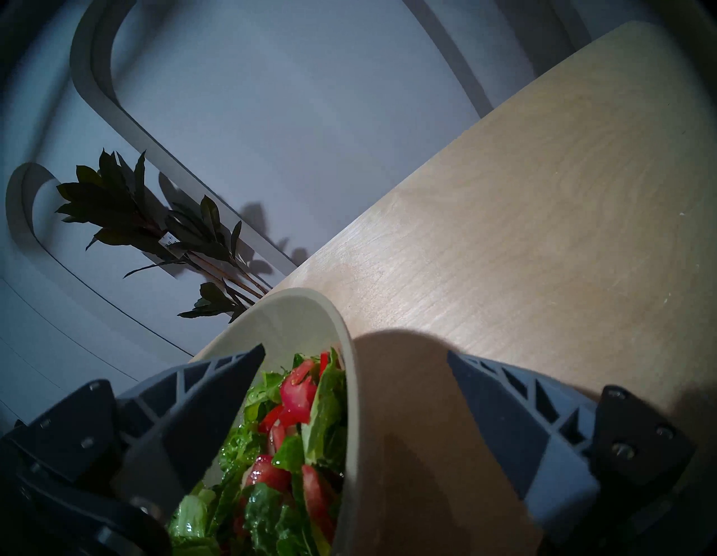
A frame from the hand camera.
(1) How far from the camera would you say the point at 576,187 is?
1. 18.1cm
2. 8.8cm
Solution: 1.
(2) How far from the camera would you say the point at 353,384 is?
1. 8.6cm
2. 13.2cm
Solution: 1.
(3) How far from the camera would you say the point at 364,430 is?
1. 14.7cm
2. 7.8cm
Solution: 2.
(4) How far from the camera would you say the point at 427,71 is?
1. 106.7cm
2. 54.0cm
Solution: 1.
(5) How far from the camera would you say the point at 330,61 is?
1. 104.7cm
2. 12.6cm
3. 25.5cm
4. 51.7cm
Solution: 1.
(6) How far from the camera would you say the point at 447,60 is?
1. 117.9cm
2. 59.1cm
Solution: 1.
